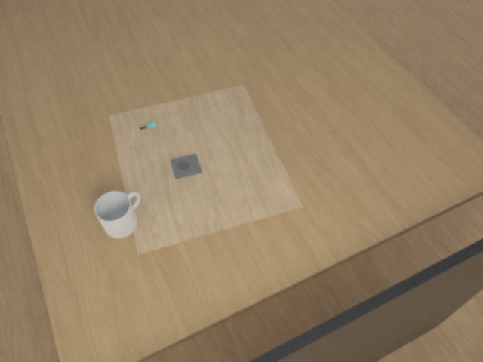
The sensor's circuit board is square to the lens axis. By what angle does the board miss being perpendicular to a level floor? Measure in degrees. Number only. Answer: 55
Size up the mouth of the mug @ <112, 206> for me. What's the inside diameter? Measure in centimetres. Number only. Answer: 7
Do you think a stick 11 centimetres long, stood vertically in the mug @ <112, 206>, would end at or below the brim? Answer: No.
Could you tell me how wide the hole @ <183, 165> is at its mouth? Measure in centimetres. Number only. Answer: 3
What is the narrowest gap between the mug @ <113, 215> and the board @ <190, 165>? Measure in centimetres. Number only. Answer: 11
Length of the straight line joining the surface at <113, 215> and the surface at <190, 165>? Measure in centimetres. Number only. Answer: 22
